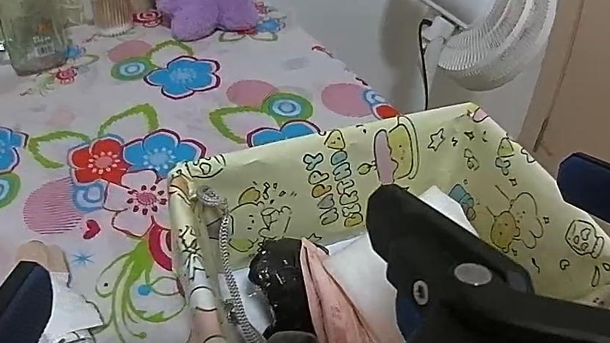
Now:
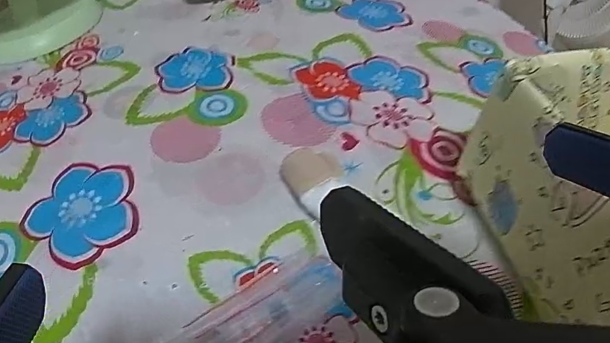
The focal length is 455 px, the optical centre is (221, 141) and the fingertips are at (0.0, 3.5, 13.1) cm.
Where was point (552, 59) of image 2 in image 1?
[248, 154]
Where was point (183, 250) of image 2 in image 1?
out of view
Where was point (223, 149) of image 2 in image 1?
out of view
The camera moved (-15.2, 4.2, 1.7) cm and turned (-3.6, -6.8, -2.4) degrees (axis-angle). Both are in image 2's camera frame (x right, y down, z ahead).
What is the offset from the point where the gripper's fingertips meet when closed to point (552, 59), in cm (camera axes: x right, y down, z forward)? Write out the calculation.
Match in image 1: (248, 154)
Lens distortion: too large to triangulate
Depth by eye ≈ 20.8 cm
Right of the camera ≈ 19.1 cm
Down from the camera ≈ -4.7 cm
Offset = (right, down, depth) - fingertips = (19.1, -4.7, 20.8) - (0.0, 3.5, 13.1) = (19.1, -8.2, 7.7) cm
Would the fingertips close on that exact spot? no
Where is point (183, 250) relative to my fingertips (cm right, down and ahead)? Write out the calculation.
Match in image 1: out of view, so can't triangulate
Depth by eye ≈ 26.4 cm
Right of the camera ≈ -2.3 cm
Down from the camera ≈ 6.5 cm
Offset = (right, down, depth) - fingertips = (-2.3, 6.5, 26.4) - (0.0, 3.5, 13.1) = (-2.3, 3.0, 13.3) cm
Would the fingertips close on that exact spot? no
